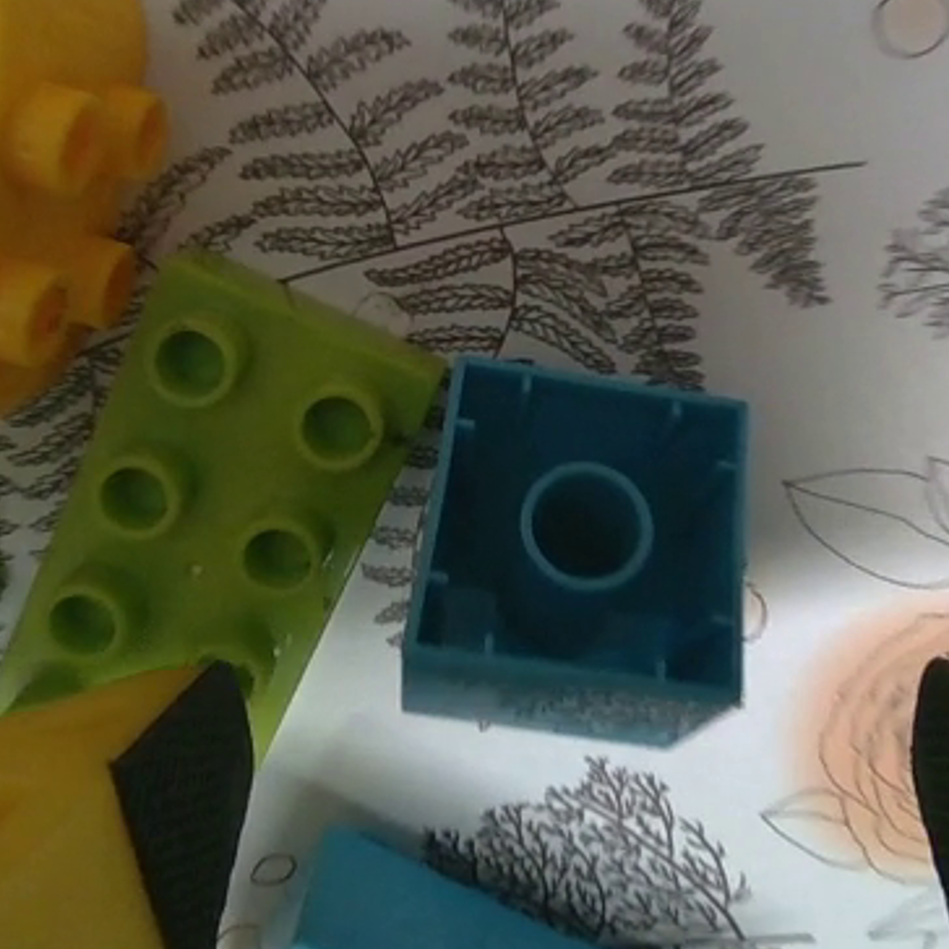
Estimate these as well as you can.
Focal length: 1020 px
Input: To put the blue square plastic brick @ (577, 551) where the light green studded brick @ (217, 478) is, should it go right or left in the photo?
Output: left
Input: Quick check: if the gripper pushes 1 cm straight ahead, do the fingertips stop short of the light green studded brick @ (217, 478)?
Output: yep
